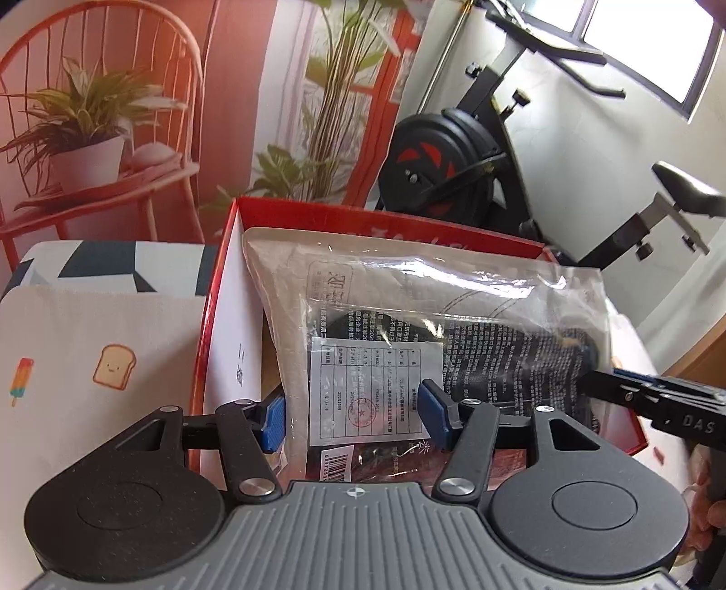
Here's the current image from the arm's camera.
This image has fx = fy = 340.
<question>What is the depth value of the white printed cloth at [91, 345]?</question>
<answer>255 millimetres</answer>
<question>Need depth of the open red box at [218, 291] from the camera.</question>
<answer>185 millimetres</answer>
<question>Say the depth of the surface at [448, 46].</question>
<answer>1006 millimetres</answer>
